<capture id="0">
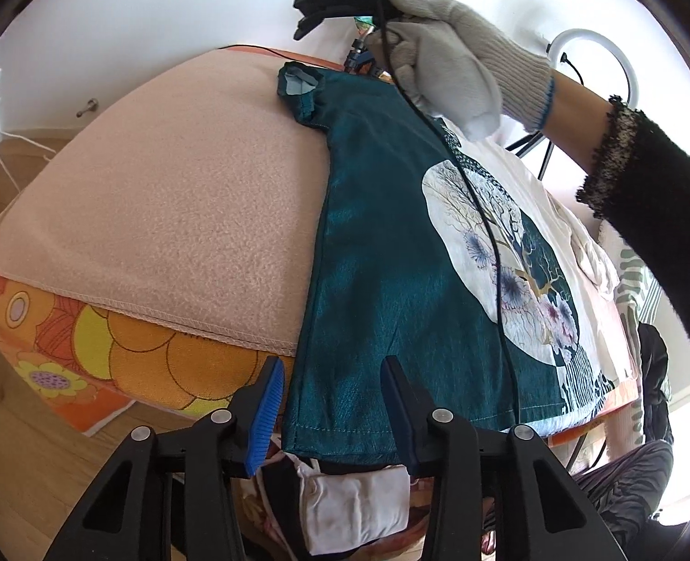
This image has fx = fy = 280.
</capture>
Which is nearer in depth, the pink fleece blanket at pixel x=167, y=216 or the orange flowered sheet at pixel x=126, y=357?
The orange flowered sheet
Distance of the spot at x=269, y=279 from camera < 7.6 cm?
Nope
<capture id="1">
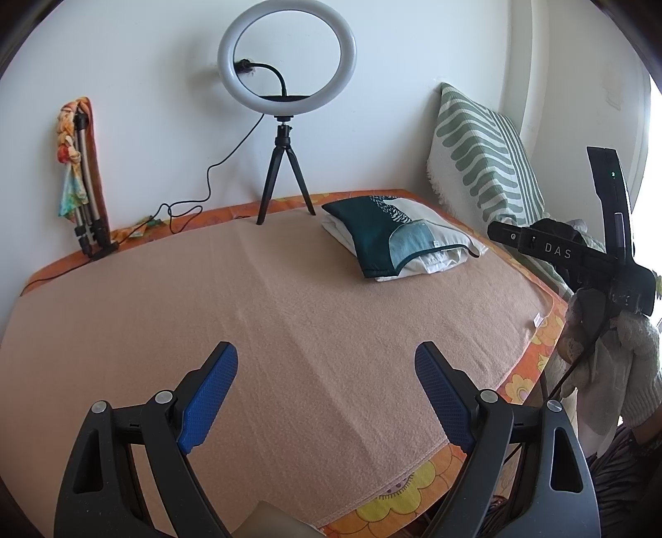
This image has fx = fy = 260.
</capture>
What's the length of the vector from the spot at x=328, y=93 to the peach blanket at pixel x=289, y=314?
Approximately 39.2 cm
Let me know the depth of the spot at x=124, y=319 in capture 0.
Approximately 10.3 cm
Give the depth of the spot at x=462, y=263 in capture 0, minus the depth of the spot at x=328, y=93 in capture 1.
-17.0 cm
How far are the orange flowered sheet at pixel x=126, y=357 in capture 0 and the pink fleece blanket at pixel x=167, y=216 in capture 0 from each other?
Approximately 8.6 cm
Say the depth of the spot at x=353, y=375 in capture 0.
Approximately 12.7 cm
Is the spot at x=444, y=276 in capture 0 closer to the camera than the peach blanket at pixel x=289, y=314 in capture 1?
Yep
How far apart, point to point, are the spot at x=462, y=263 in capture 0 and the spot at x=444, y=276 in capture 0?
Approximately 3.1 cm
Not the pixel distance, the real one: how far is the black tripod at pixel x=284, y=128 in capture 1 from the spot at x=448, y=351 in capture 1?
Approximately 47.7 cm
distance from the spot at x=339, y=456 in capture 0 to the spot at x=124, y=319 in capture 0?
Approximately 12.0 cm
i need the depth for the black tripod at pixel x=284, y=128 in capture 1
Approximately 43.5 cm
